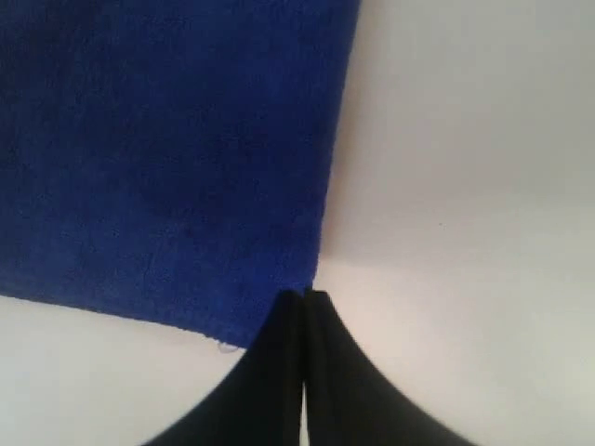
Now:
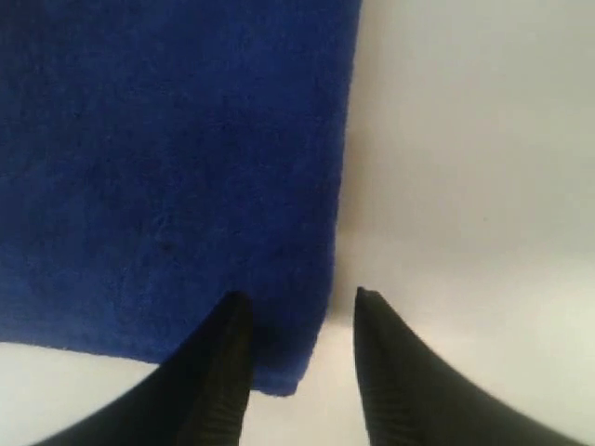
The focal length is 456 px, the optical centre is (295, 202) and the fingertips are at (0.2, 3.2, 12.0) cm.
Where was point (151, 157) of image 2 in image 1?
[180, 161]
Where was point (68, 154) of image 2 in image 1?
[116, 155]
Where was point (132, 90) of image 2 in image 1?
[170, 108]
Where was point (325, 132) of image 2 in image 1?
[316, 151]
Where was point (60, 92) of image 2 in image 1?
[114, 106]
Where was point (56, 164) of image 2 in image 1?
[106, 162]
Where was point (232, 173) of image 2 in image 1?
[244, 177]
